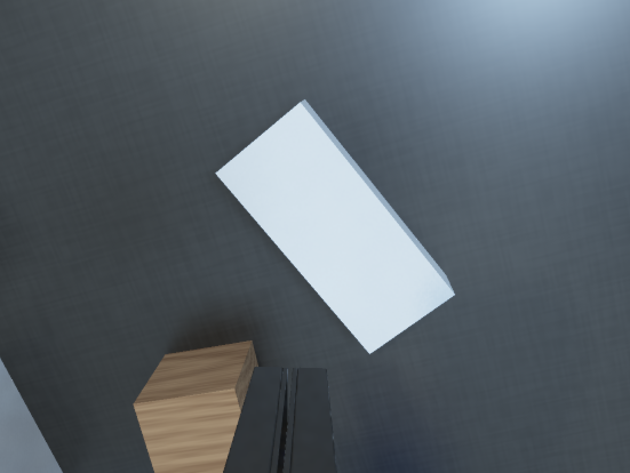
How far away does the spot at pixel (x=196, y=310) sit from the point where this was shot in centimeters? Number only. 20.9
The cube at (x=194, y=413) — depth in centimeters? Number only. 18.2
Please estimate how far the block at (x=336, y=227) lies from the cube at (x=194, y=413). Report lengths in centimeters. Number only. 7.2
Estimate depth: the block at (x=336, y=227). Report lengths in centimeters. Number only. 17.9
Distance of the spot at pixel (x=463, y=415) relative to the spot at pixel (x=620, y=286) in centimeters? Number only. 7.0
